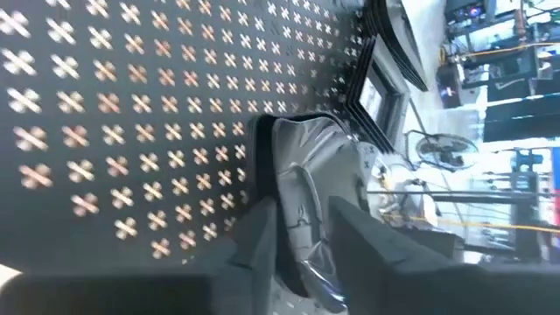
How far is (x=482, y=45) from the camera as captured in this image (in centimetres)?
354.1

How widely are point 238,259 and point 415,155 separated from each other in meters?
3.11

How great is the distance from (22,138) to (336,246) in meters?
0.10

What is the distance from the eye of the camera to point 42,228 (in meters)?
0.09

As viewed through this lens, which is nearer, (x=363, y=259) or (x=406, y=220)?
(x=363, y=259)

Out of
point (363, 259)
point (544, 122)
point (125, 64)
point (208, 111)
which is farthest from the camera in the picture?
point (544, 122)

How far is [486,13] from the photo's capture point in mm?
3527

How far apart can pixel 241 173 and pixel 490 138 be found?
5.11m

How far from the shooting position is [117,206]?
3.98 inches

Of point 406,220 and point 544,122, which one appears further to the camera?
point 544,122

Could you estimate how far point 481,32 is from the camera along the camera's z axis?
356.2 centimetres

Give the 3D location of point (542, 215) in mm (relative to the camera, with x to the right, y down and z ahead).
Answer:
(2045, 438, 2172)

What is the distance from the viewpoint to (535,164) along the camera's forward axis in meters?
3.90

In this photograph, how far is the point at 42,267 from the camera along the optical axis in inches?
3.37

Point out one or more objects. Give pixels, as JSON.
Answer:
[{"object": "glossy black plate", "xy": [315, 201]}]

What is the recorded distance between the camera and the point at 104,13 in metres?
0.10

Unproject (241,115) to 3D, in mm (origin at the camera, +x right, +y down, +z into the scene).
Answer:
(-18, -22, 145)

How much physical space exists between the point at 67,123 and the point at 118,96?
0.02 metres
